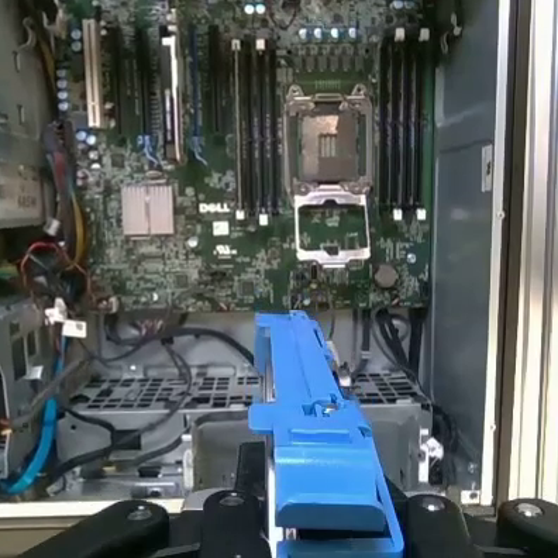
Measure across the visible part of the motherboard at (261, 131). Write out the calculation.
Actual size ≈ 31.3 cm
Endpoints: (71, 136), (431, 128)
Size in pixels = √((431 − 71)² + (136 − 128)²) = 360 px
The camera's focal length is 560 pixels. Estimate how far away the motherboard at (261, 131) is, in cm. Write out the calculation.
Distance = focal length × actual size / size in pixels = 560 × 31.3 / 360 = 48.7 cm
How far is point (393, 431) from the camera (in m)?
0.44
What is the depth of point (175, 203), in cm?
49.6
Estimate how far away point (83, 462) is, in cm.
39.4
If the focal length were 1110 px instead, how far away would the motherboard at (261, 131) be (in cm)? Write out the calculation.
Distance = focal length × actual size / size in pixels = 1110 × 31.3 / 360 = 96.5 cm
